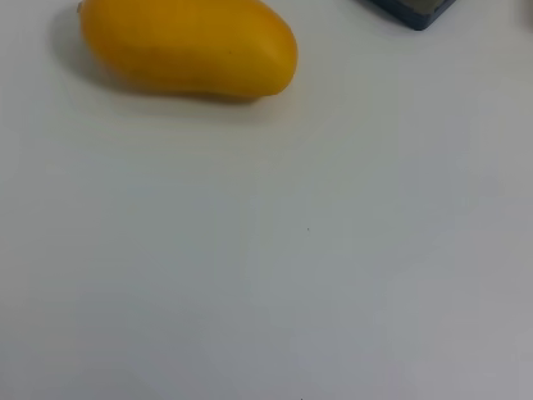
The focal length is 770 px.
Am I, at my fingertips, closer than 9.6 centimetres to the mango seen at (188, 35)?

no

